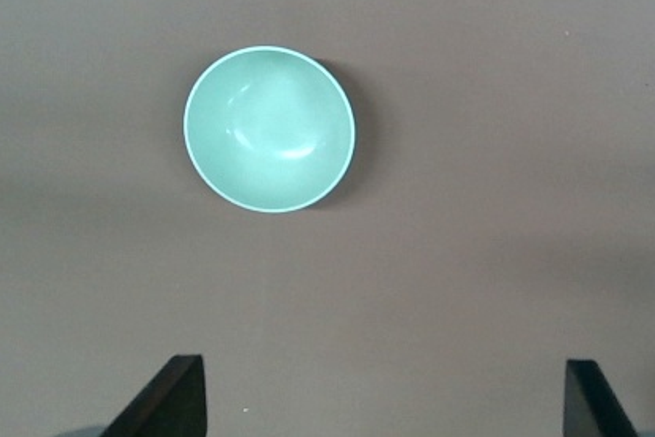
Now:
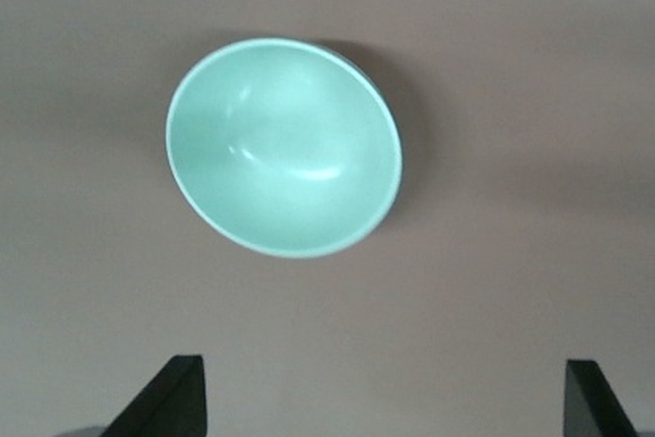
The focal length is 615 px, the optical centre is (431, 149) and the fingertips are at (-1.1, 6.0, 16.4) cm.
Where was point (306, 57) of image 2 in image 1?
[289, 61]
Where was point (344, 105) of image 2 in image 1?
[315, 97]
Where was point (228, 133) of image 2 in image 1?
[228, 119]
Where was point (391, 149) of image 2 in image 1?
[348, 129]
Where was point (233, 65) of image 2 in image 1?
[237, 66]
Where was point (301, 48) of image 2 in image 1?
[287, 52]
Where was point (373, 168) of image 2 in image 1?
[335, 144]
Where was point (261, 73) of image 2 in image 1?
[257, 73]
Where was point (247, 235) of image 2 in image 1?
[240, 193]
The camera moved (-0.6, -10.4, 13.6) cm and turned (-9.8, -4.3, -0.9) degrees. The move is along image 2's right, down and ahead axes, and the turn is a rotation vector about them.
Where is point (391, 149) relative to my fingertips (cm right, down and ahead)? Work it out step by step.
Match in image 1: (348, 129)
Lens distortion: small
Without the rotation = (348, 129) rotated by (9.8, 4.3, 0.9) degrees = (395, 22)
Disparity in y = 22 - 149 = -127 px
Pixels from centre = 22 - 149 = -127 px
Depth = (focal length * move down - pixels from centre * move ahead) / disparity = (615 * (-10.4) - (-127) * 13.6) / (-127) = (-6396 - (-1727.2)) / (-127) = -4668.8 / (-127) = 36.8 cm
Right of the camera = (x - centre x) * depth / focal length = (391 - 431) * 36.8 / 615 = -2.4 cm
Down from the camera = (y - centre y) * depth / focal length = (149 - 149) * 36.8 / 615 = 0.0 cm
Offset = (right, down, depth) - fingertips = (-2.4, 0.0, 36.8) - (-1.1, 6.0, 16.4) = (-1.3, -6.0, 20.4) cm
Is that point where the fingertips would close? no
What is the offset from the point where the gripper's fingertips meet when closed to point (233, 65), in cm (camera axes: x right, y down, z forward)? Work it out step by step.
Match in image 1: (237, 66)
Lens distortion: small
Without the rotation = (237, 66) rotated by (9.8, 4.3, 0.9) degrees = (282, -45)
Disparity in y = -45 - 65 = -110 px
Pixels from centre = -45 - 149 = -194 px
Depth = (focal length * move down - pixels from centre * move ahead) / disparity = (615 * (-10.4) - (-194) * 13.6) / (-110) = (-6396 - (-2638.4)) / (-110) = -3757.6 / (-110) = 34.2 cm
Right of the camera = (x - centre x) * depth / focal length = (233 - 431) * 34.2 / 615 = -11.0 cm
Down from the camera = (y - centre y) * depth / focal length = (65 - 149) * 34.2 / 615 = -4.7 cm
Offset = (right, down, depth) - fingertips = (-11.0, -4.7, 34.2) - (-1.1, 6.0, 16.4) = (-9.9, -10.7, 17.8) cm
Is that point where the fingertips would close? no
